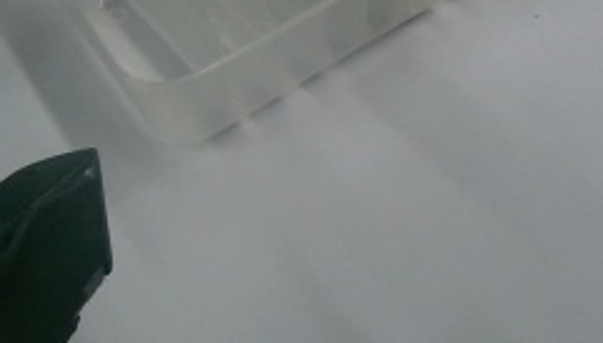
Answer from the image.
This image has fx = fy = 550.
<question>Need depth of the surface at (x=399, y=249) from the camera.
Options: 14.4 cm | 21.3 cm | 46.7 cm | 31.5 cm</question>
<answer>21.3 cm</answer>
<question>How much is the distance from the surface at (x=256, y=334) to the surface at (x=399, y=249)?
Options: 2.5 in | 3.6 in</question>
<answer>2.5 in</answer>
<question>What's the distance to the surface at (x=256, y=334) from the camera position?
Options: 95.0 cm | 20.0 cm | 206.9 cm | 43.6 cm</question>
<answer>20.0 cm</answer>
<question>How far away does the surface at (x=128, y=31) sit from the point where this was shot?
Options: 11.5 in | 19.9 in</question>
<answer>11.5 in</answer>
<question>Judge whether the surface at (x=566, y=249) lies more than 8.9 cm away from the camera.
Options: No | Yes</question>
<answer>Yes</answer>
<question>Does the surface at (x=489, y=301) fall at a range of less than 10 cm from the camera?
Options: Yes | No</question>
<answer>No</answer>
